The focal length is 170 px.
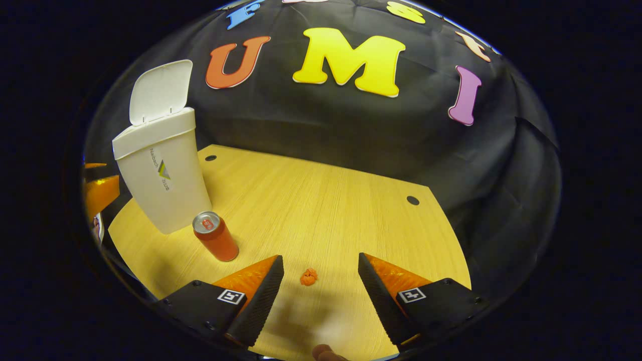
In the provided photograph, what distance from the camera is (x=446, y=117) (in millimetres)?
416

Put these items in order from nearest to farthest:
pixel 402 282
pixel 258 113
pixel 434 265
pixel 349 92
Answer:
pixel 402 282 < pixel 434 265 < pixel 349 92 < pixel 258 113

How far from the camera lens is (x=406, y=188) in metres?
0.585

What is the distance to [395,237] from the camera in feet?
1.216

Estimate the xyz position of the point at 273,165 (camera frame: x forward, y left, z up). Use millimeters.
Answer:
(600, 190, 87)

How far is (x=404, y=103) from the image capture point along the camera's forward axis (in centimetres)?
43.6

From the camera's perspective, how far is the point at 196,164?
249mm

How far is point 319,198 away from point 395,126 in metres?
0.390

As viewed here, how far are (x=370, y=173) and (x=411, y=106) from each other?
345mm

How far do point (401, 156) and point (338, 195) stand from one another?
1.029ft

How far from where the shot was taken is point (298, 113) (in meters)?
0.525

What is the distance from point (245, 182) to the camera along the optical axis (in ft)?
1.602

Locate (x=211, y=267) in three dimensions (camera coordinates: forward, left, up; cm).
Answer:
(22.7, 22.5, -19.0)

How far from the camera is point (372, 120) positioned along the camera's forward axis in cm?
49.9

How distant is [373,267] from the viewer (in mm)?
115

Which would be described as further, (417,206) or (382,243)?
(417,206)

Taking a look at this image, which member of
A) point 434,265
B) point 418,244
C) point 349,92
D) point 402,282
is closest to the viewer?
point 402,282

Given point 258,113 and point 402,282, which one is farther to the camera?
point 258,113

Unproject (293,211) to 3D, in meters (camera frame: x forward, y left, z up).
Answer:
(0.412, 0.075, -0.078)

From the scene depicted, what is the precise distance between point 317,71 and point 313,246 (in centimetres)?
59.2

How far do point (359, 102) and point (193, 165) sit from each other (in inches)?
20.43

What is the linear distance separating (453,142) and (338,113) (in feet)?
1.577

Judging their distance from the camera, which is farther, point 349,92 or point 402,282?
point 349,92
